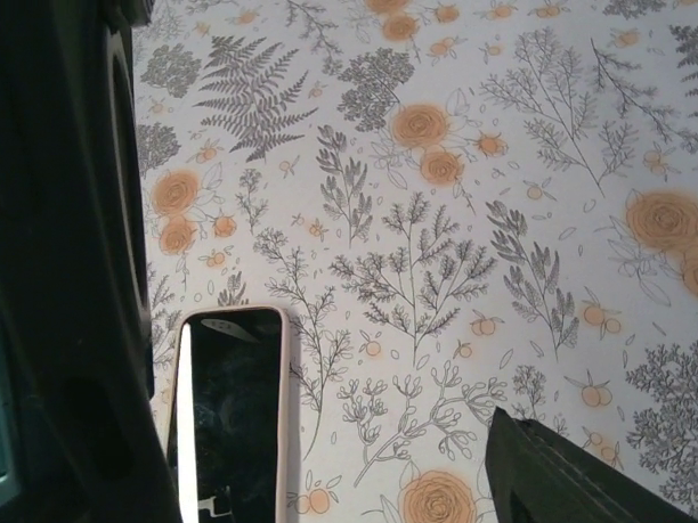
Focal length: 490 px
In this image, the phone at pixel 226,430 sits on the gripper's left.
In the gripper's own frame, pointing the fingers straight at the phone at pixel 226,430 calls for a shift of 6 centimetres to the left and 14 centimetres down.
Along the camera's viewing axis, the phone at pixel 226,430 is 29 centimetres out.
